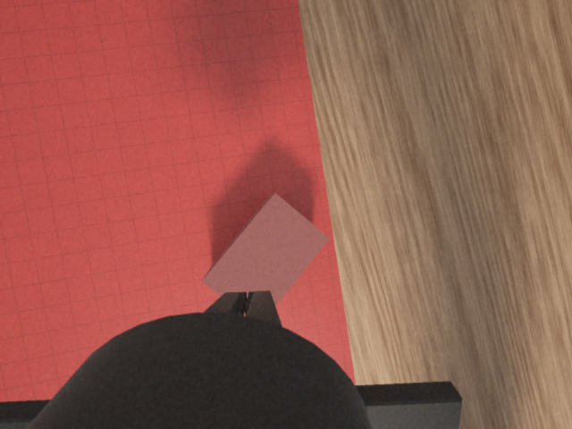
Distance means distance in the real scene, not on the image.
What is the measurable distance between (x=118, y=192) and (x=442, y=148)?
25.9 centimetres

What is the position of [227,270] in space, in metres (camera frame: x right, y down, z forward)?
(-0.036, 0.034, 0.194)

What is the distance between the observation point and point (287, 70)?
0.247 m

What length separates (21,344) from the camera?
0.230 meters

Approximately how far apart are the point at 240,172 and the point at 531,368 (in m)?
0.304

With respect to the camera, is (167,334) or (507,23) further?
(507,23)

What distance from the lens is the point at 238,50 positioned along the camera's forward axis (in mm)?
242

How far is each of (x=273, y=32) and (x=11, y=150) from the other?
0.690 ft

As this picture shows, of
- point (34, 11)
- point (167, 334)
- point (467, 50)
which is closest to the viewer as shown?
point (167, 334)

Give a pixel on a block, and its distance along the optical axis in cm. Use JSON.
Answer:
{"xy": [267, 252], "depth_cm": 19.6}

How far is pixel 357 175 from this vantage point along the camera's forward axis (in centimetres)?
25.6

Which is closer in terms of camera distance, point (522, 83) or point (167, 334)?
point (167, 334)

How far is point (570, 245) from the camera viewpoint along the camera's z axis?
28.0 centimetres

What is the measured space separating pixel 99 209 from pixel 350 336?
218 millimetres

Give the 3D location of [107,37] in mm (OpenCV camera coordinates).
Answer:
(-130, -129, 231)

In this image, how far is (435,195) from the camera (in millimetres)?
264

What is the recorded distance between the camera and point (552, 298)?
27.9cm

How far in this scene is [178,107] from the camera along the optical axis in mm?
238
